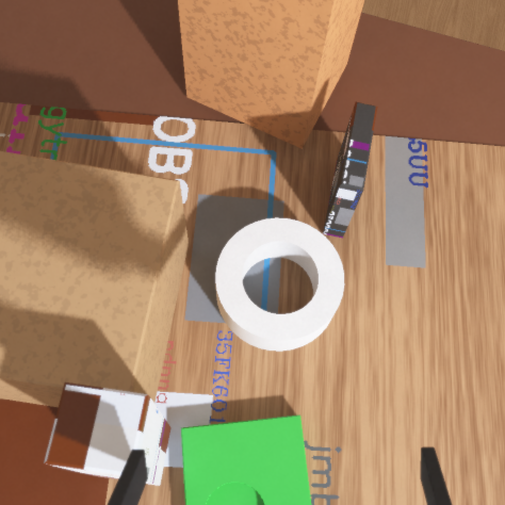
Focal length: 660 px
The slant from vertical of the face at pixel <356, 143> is 89°.
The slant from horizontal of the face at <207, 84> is 90°.
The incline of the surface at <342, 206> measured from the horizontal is 90°.
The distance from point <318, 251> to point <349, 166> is 4.1cm.
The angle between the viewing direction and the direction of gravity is 21°.
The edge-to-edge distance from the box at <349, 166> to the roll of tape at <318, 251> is 0.8cm.
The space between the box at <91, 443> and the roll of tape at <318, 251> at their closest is 4.6cm.
